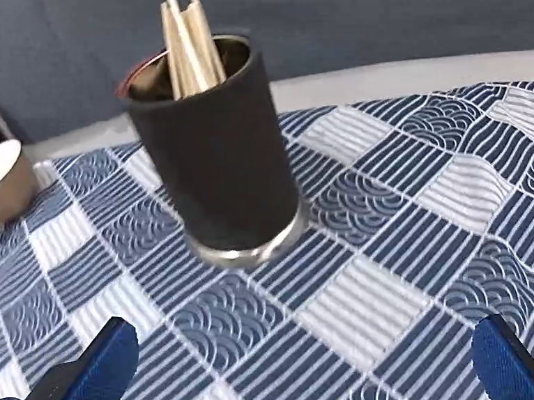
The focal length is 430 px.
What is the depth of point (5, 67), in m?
0.501
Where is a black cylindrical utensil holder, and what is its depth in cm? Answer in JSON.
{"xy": [217, 149], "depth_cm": 28.5}
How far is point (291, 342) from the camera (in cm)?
30.6
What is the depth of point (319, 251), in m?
0.358
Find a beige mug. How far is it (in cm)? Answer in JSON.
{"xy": [0, 187], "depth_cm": 42.9}
